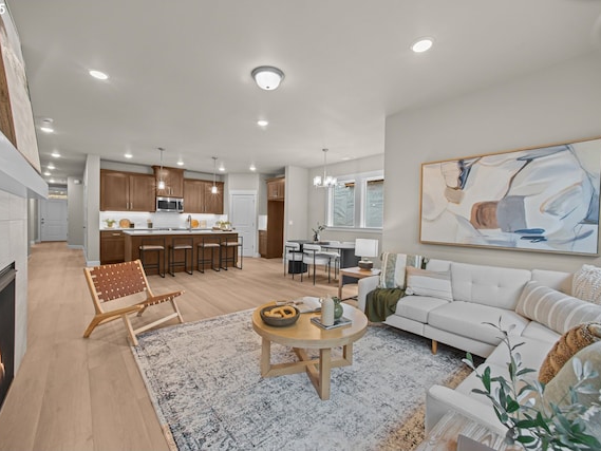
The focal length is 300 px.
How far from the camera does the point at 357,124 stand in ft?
14.8

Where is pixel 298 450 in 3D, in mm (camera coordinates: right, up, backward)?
(-14, -1273, -1711)

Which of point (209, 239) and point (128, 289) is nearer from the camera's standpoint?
point (128, 289)

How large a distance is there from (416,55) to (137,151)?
5824 mm

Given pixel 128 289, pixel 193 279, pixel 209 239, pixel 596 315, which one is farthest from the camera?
pixel 209 239

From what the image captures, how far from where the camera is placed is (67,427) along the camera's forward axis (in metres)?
1.84

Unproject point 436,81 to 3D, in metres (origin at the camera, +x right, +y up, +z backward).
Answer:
(1.40, 1.48, -3.14)

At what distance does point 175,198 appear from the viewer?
8.37m

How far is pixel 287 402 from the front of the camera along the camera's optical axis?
2104 millimetres

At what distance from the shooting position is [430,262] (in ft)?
11.1

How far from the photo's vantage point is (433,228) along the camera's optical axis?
3609 mm

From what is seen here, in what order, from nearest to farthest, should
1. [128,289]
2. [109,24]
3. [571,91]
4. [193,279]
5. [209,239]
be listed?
[109,24]
[571,91]
[128,289]
[193,279]
[209,239]

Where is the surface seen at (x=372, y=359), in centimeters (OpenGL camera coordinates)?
(64, -120, -273)

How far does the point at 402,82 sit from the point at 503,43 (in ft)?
2.93

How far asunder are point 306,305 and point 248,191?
21.6 ft

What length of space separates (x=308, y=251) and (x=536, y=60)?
4522 millimetres

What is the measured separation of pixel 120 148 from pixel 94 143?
49 centimetres

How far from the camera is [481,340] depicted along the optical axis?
2487mm

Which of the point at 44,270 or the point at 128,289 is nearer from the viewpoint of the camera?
the point at 128,289

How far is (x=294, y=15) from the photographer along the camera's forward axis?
220 centimetres

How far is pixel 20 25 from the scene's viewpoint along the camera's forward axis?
91.3 inches

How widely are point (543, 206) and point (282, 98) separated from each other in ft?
9.55

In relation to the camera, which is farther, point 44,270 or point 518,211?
point 44,270
